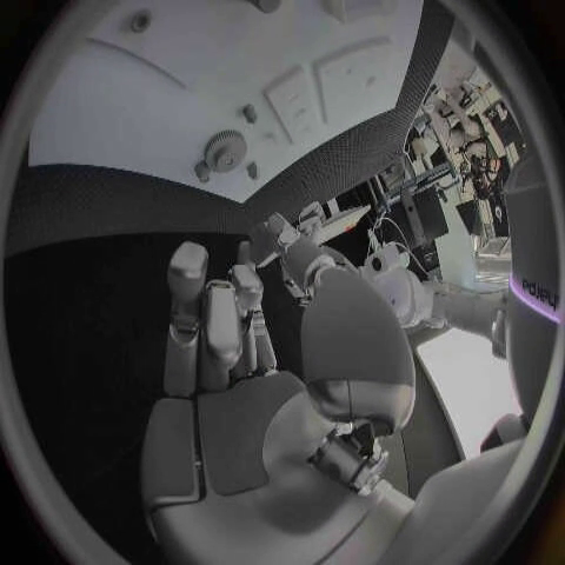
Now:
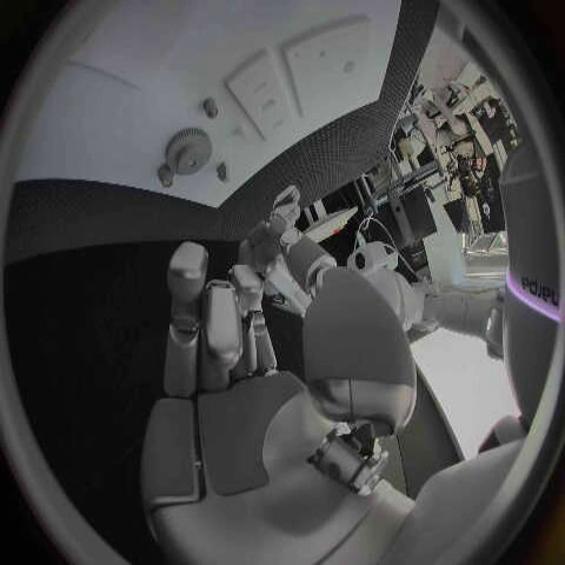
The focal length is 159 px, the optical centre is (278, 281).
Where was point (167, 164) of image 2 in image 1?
[205, 161]
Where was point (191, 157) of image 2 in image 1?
[228, 156]
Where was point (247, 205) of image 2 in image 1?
[269, 202]
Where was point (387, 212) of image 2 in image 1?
[400, 211]
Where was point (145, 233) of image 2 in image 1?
[174, 225]
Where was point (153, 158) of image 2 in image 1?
[192, 155]
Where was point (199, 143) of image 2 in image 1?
[236, 144]
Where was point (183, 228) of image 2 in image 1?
[208, 222]
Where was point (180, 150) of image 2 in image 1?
[219, 149]
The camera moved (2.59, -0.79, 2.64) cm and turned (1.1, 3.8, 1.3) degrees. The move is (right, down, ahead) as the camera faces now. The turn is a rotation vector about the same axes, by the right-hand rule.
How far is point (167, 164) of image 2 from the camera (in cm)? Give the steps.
Same point in image 1: (205, 161)
Lens distortion: too large to triangulate
Estimated depth: about 15.7 cm
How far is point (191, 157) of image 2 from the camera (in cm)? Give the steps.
Same point in image 1: (228, 156)
Lens distortion: too large to triangulate
Estimated depth: about 15.4 cm
